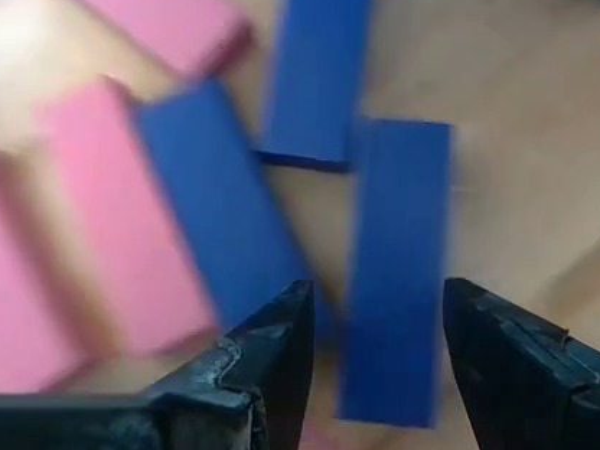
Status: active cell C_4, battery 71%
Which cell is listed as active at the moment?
The active cell is C_4.

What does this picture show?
A close-up view of a dark two-fingered gripper over pink and blue rectangular blocks on a light brown surface.

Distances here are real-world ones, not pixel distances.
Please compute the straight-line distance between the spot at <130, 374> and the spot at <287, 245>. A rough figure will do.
About 5 cm.

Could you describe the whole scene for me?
Several pink and blue rectangular blocks lie scattered on a light brown surface that looks like wood. Two dark gripper fingers reach in from the bottom of the view, on either side of a blue block. The picture is rather blurry, especially towards the left.

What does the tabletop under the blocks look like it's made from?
Wood, by the look of it

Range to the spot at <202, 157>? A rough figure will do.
It's 12 cm away.

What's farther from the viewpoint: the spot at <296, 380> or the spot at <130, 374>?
It would be the spot at <130, 374>.

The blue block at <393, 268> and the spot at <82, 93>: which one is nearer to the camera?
The blue block at <393, 268> is in front.

